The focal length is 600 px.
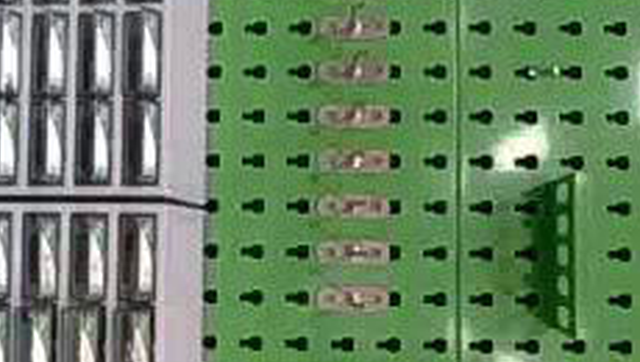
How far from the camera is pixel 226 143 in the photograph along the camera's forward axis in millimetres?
669

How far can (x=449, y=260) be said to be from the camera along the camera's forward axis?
2.129 feet

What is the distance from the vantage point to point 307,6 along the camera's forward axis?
26.84 inches

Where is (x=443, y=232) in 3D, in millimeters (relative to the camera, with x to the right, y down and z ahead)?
(134, 56, 652)

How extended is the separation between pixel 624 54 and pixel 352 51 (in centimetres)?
29.8

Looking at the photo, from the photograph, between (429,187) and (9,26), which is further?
(429,187)

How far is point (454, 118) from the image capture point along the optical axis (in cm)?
66.4

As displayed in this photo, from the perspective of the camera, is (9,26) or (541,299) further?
(541,299)

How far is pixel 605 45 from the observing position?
0.668m

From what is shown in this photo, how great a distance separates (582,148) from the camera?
658 mm

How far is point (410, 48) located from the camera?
674 millimetres

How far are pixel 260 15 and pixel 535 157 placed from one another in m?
0.343

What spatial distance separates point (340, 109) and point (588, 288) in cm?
31.0

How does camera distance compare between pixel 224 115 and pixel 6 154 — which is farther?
pixel 224 115

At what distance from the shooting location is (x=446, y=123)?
2.182 feet

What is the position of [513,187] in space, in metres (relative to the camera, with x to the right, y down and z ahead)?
(0.210, 0.008, 0.655)

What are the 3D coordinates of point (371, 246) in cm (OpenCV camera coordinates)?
(5.6, 7.1, 65.1)

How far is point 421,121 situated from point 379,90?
5.7 centimetres

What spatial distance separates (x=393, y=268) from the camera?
0.650 meters

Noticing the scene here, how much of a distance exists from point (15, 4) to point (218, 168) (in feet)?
0.822

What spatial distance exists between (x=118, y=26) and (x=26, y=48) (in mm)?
83
